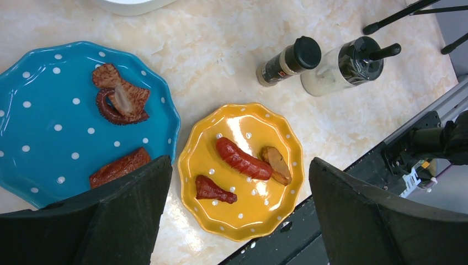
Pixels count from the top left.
Input: If someone named the wrong side of the red sausage for the shaker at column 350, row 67 from the camera's view, which side would a correction say: left or right?
A) left
B) right
Output: B
Input: Tallying items from right to left across the image, does the shaker get tallied before the red sausage?
A) yes
B) no
Output: A
